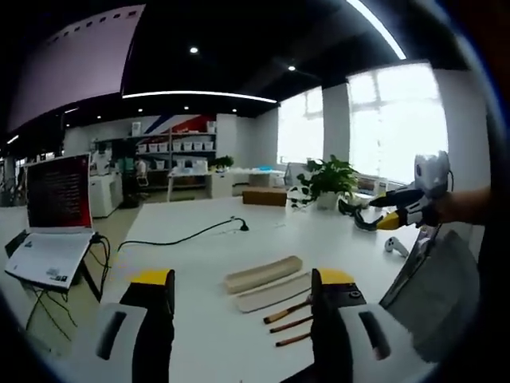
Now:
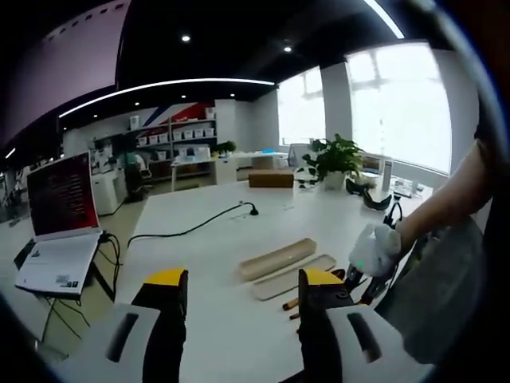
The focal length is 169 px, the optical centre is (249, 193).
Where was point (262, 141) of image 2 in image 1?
[260, 158]
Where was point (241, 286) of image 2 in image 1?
[227, 297]
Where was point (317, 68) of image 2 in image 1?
[319, 88]
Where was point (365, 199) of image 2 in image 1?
[356, 220]
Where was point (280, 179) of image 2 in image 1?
[274, 197]
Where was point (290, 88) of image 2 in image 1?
[291, 107]
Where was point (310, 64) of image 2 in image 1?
[312, 84]
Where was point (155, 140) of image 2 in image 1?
[155, 148]
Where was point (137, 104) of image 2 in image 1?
[140, 110]
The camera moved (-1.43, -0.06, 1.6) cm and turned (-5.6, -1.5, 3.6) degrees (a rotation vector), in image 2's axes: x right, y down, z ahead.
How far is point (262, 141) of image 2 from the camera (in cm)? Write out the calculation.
Match in image 1: (260, 158)
Lens distortion: small
Corrected for the turn = (260, 158) rotated by (5.6, 1.5, -3.6) degrees = (262, 139)
Disparity in y = 139 − 141 = -2 px, too small to triangulate
Depth ≈ 570.1 cm
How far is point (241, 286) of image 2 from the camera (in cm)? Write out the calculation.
Match in image 1: (227, 297)
Lens distortion: too large to triangulate
Depth ≈ 35.9 cm
